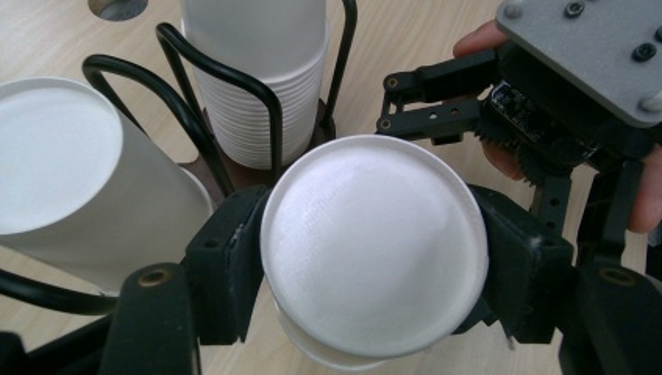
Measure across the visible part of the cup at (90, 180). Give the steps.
True size ≈ 5.6 cm
Edge pixels: (52, 264), (122, 114)
Size in the image = √((122 − 52)² + (264 − 114)²) = 166 px
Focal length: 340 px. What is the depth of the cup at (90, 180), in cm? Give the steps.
Distance = focal length × true size ÷ size in the image = 340 × 5.6 ÷ 166 = 11.5 cm
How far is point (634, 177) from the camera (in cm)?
13.1
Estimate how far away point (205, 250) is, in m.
0.07
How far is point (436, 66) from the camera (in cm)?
15.8
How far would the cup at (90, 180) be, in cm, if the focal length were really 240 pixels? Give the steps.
Distance = focal length × true size ÷ size in the image = 240 × 5.6 ÷ 166 = 8.1 cm
